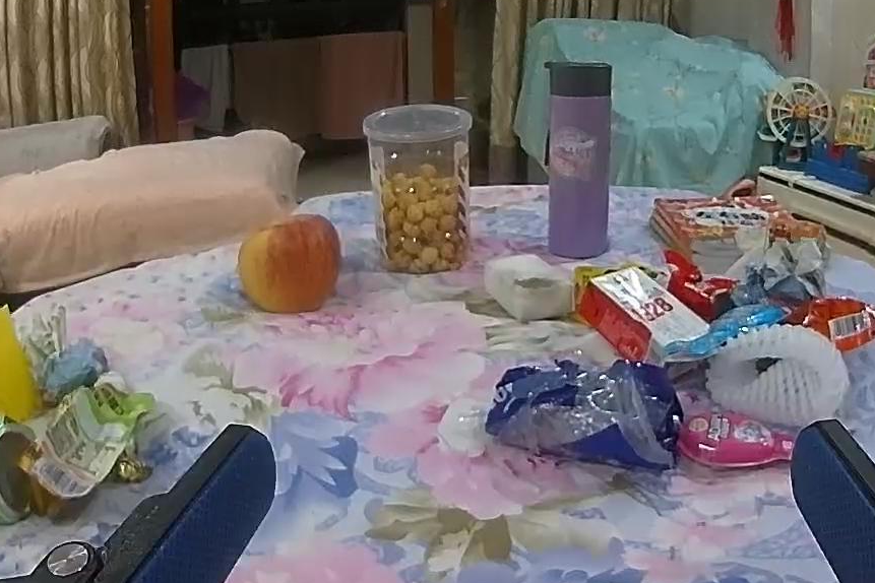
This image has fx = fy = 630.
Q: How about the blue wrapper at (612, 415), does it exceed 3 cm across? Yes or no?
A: yes
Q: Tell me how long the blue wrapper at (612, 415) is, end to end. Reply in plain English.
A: Somewhere around 10.3 cm.
